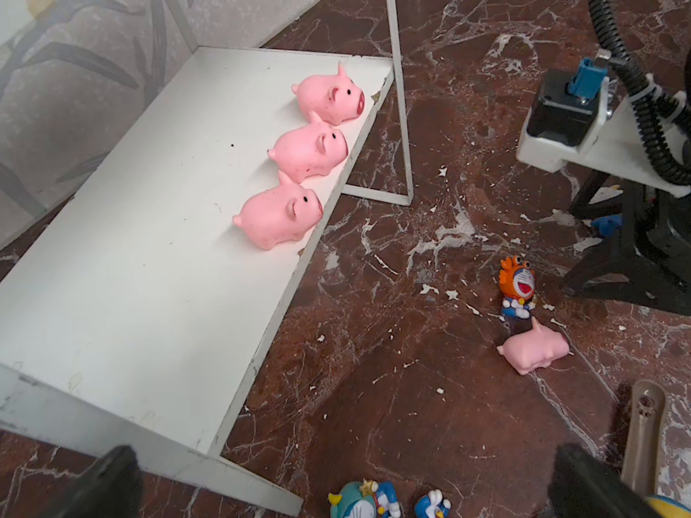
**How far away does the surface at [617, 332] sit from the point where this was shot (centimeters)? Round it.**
35 cm

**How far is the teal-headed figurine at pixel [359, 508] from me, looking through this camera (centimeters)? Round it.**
30 cm

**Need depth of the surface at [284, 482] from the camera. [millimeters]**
346 mm

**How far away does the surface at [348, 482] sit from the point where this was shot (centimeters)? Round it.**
34 cm

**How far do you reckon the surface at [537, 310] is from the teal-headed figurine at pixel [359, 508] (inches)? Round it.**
8 in

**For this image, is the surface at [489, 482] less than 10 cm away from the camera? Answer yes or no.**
no

